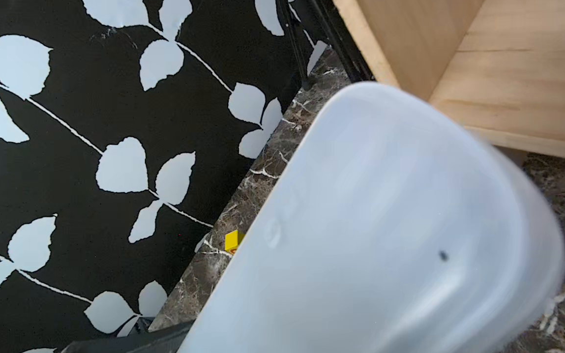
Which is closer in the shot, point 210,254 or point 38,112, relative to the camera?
point 38,112

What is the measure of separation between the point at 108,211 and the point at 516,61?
0.565m

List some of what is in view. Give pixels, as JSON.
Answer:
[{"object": "frosted clear pencil case", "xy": [359, 281]}]

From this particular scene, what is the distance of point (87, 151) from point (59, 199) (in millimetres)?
86

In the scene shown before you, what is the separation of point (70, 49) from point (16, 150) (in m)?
0.160

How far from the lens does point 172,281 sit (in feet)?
2.168

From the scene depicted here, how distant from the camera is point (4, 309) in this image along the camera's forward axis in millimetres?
481

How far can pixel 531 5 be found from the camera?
0.782ft

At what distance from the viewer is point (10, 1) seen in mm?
394

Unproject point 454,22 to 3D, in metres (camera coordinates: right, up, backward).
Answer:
(0.110, 0.094, -0.234)

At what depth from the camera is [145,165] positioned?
1.854ft

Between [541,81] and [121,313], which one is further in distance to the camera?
[121,313]

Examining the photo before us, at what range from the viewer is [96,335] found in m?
0.592

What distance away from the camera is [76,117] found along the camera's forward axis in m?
0.479

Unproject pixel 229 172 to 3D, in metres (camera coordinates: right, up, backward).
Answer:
(-0.112, 0.007, -0.671)

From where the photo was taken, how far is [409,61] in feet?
0.696

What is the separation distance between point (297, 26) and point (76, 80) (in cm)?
42.8

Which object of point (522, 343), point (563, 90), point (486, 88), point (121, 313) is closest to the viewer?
point (563, 90)
